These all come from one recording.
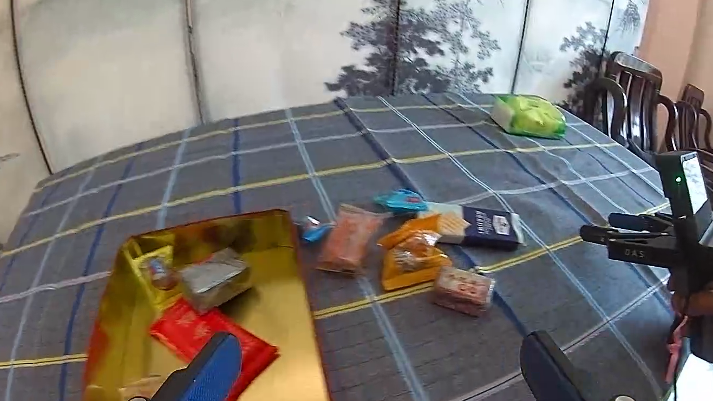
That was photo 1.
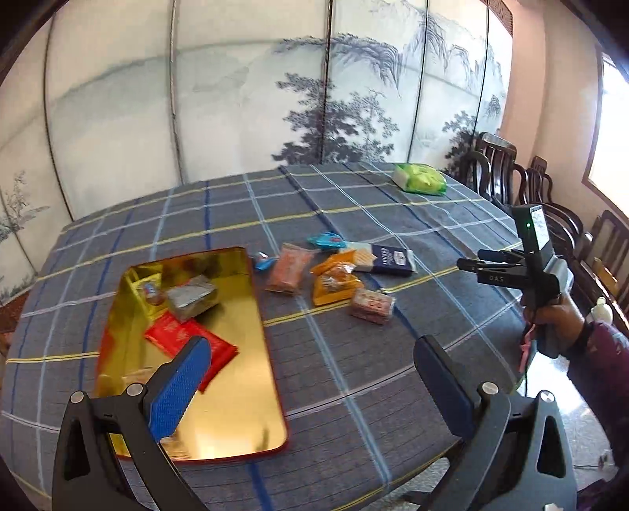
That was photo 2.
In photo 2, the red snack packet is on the left.
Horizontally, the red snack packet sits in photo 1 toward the left.
